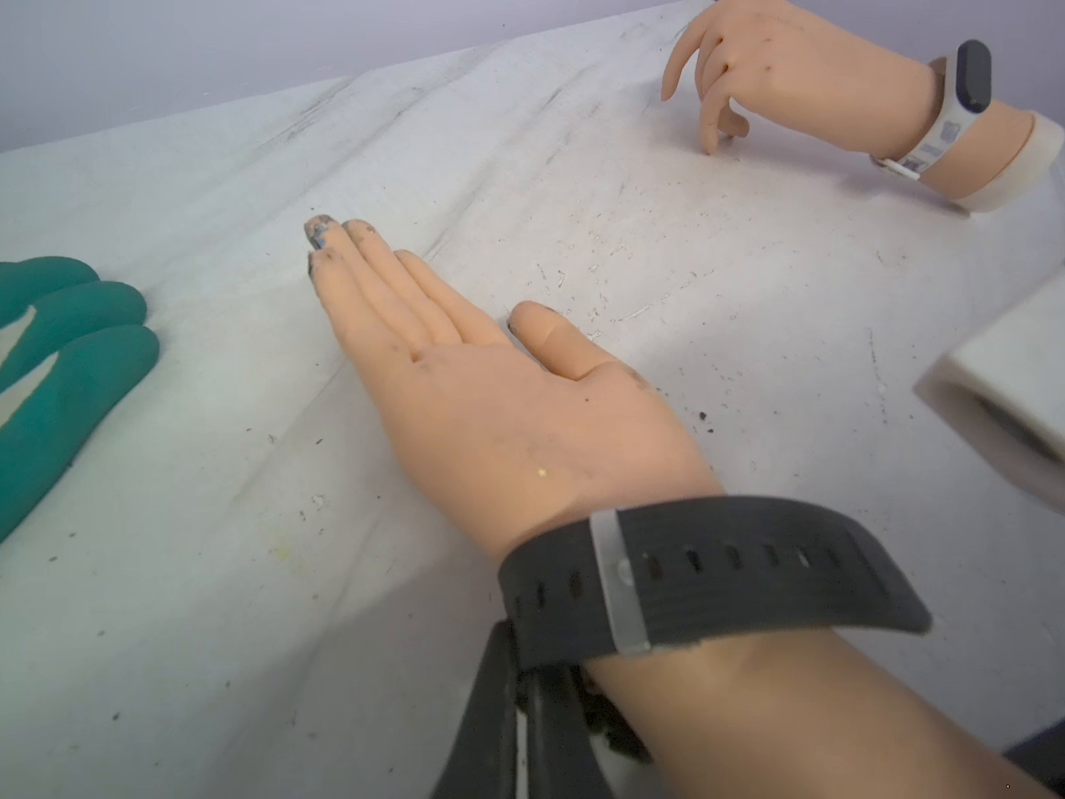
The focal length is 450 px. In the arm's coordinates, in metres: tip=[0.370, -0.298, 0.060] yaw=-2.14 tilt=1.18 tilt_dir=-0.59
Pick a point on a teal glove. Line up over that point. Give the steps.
Teal glove: pixel (28, 345)
Where the gripper would land: (527, 646)
Error right in the image: about -0.175 m
Error up in the image: about 0.092 m
Image right, in the arm's axes = (cos(yaw), sin(yaw)) = (cos(-2.14), sin(-2.14)) = (-0.539, -0.842)
Image up, in the arm's axes = (-sin(yaw), cos(yaw)) = (0.842, -0.539)
Move = error right * image right + error up * image up = -0.175 * (-0.539, -0.842) + 0.092 * (0.842, -0.539) = (0.172, 0.098) m
Target = tip + move = (0.370, -0.298) + (0.172, 0.098) = (0.542, -0.200) m
Distance to move = sqrt(0.172^2 + 0.098^2) = 0.198 m
Lined up before the move (within 0.02 m)? 0.198 >= 0.02, so no
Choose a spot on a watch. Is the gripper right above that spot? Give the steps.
Watch: pixel (969, 64)
Where the gripper would land: (527, 646)
Error right in the image: about 0.229 m
Error up in the image: about 0.244 m
Image right, in the arm's axes = (cos(yaw), sin(yaw)) = (cos(-2.14), sin(-2.14)) = (-0.539, -0.842)
Image up, in the arm's axes = (-sin(yaw), cos(yaw)) = (0.842, -0.539)
Move = error right * image right + error up * image up = 0.229 * (-0.539, -0.842) + 0.244 * (0.842, -0.539) = (0.082, -0.324) m
Target = tip + move = (0.370, -0.298) + (0.082, -0.324) = (0.452, -0.622) m
Distance to move = sqrt(0.082^2 + (-0.324)^2) = 0.334 m
Lined up (within 0.02 m)? 0.334 >= 0.02, so no
